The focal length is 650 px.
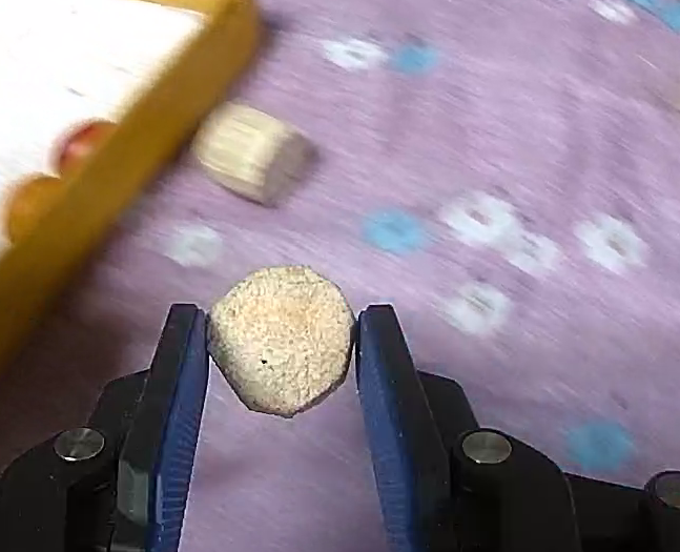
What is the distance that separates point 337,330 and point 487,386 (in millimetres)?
85

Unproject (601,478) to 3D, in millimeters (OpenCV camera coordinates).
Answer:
(75, 60, 169)

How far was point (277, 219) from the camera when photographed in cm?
22.9

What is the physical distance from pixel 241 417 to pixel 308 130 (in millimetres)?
120

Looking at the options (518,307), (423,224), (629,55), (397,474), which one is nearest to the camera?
(397,474)

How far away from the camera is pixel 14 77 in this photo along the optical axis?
0.284 m

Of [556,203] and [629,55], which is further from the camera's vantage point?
[629,55]

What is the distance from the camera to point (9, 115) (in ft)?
0.883

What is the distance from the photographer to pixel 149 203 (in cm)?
23.9

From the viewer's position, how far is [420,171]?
9.24 inches

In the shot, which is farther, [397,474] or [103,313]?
[103,313]

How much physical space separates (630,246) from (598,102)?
7.1cm

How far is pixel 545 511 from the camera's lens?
73 mm

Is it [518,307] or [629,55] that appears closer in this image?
[518,307]

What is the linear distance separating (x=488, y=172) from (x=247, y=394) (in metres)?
0.144

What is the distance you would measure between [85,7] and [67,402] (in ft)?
0.738

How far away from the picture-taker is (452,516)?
3.09 inches

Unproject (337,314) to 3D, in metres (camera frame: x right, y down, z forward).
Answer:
(0.000, 0.007, 0.120)

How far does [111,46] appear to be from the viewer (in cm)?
29.0

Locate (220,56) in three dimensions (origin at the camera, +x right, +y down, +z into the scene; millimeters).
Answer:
(-49, -90, 253)

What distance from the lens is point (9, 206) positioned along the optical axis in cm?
20.6

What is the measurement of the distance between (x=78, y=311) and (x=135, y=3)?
179mm

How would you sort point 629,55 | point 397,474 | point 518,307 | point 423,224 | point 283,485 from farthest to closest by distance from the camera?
point 629,55, point 423,224, point 518,307, point 283,485, point 397,474
